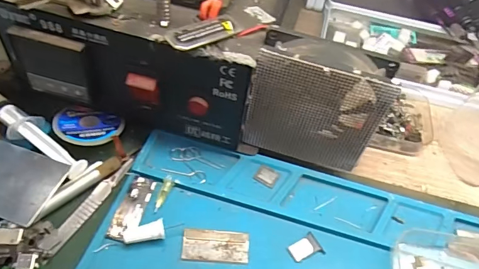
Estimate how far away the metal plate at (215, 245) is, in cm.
23.0
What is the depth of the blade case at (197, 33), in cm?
21.8
